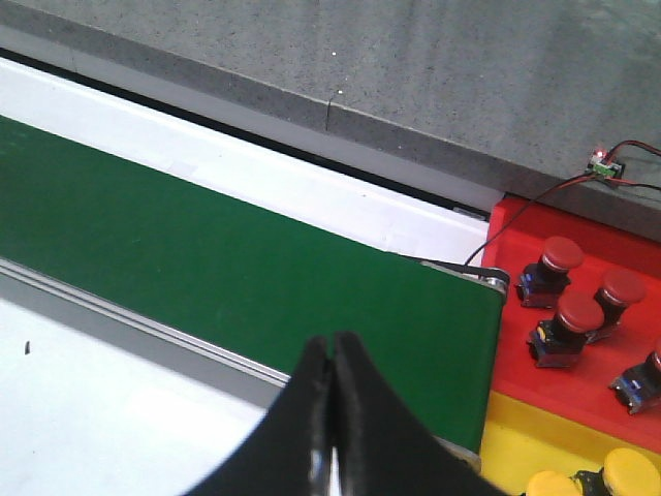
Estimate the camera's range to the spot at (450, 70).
25.6 inches
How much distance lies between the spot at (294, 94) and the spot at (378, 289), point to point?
10.3 inches
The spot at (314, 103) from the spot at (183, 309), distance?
11.3 inches
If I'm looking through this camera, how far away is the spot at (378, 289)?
17.1 inches
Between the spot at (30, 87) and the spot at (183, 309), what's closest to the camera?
the spot at (183, 309)
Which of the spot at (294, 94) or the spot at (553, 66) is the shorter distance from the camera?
the spot at (294, 94)
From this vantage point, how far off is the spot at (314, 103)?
22.5 inches
